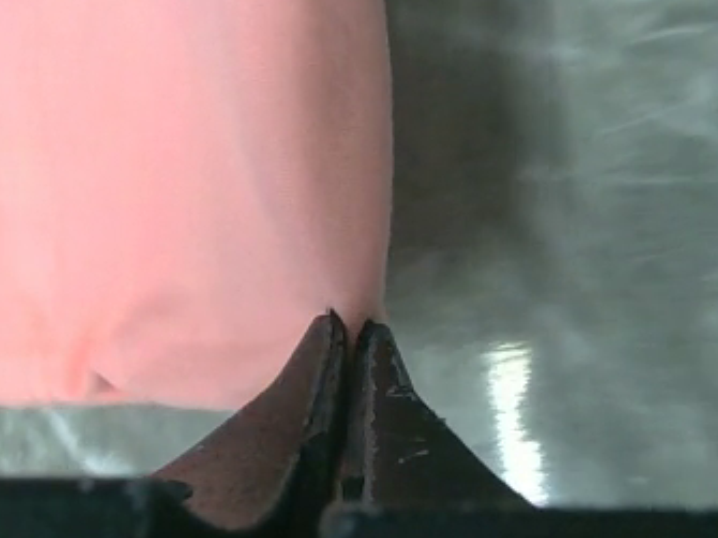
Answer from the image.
Looking through the camera, the spot at (236, 429) is about 9.6 cm away.
The distance from the camera to the spot at (532, 153) comes out to 24.7 cm.
The Euclidean distance from the spot at (101, 367) to the spot at (581, 526) measures 26.4 cm.
The distance from the camera to the spot at (101, 367) comes out to 27.9 cm.
